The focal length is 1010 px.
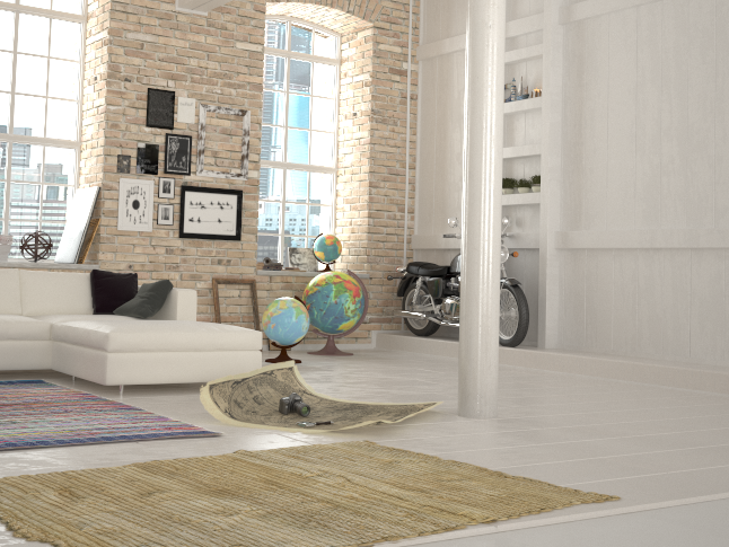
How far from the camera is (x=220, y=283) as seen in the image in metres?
10.3

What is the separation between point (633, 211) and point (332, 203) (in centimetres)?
389

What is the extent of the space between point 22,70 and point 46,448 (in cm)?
629

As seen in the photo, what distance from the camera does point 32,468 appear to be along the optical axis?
4068 millimetres

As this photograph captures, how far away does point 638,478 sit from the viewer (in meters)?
4.43

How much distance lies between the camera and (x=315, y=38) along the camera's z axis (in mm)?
11832

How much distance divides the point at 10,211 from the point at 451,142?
15.9 feet

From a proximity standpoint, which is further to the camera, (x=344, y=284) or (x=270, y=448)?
(x=344, y=284)

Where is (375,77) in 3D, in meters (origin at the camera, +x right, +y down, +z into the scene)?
(0.12, -2.26, 11.49)

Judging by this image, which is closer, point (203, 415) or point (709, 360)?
point (203, 415)

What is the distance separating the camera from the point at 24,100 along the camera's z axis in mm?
9806

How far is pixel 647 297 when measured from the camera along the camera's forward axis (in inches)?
362

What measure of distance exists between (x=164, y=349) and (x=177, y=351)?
109 mm

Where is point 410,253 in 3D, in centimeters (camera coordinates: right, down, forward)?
(53, -24, 1183)

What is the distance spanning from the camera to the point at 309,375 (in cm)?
828

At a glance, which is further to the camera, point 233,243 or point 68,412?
point 233,243

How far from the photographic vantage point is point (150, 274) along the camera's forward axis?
992cm

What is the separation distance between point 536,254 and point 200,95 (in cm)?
380

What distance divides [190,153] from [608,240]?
4185 millimetres

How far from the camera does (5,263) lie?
356 inches

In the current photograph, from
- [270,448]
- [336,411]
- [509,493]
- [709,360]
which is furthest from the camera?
[709,360]

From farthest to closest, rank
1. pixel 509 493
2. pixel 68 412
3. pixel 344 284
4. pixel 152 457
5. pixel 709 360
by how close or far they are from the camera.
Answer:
pixel 344 284 → pixel 709 360 → pixel 68 412 → pixel 152 457 → pixel 509 493

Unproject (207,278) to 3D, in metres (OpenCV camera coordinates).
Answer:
(-1.62, 0.05, 10.28)
